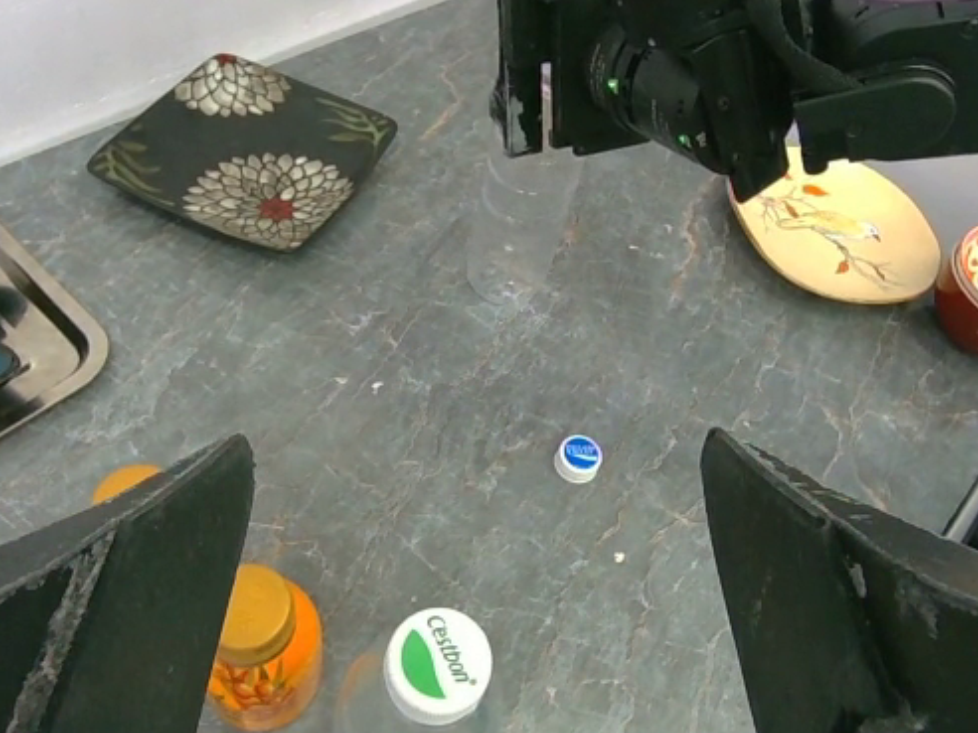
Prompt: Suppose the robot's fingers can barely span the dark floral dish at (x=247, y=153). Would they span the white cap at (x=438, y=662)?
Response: yes

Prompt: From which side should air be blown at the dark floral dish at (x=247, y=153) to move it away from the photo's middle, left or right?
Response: right

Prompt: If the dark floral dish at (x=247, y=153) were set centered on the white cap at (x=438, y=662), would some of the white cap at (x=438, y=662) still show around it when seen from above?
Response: no

